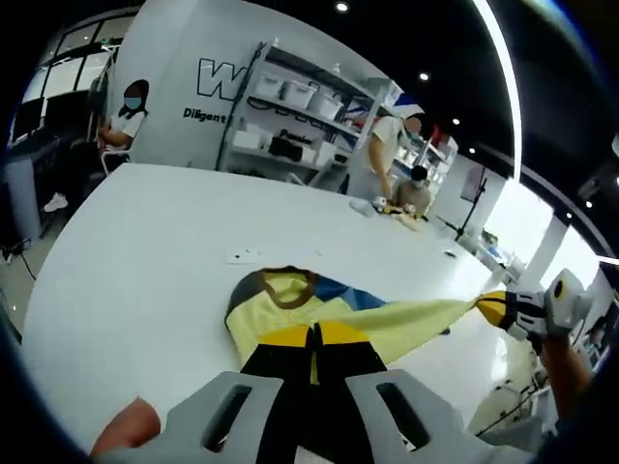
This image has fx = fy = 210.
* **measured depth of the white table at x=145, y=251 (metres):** 0.309
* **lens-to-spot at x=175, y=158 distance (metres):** 1.902
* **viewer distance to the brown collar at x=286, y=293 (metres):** 0.373
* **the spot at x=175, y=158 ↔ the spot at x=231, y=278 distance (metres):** 2.336
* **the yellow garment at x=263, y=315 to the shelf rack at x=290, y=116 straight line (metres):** 2.641
